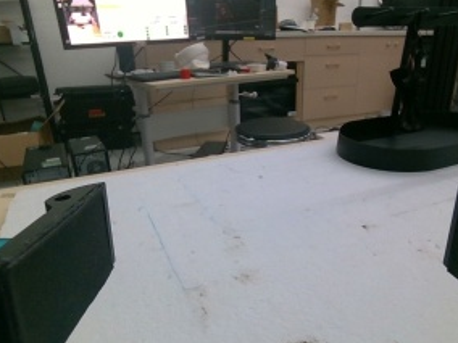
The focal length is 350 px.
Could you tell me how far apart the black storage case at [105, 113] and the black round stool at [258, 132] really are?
158.9 cm

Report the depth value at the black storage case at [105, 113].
255.8 cm

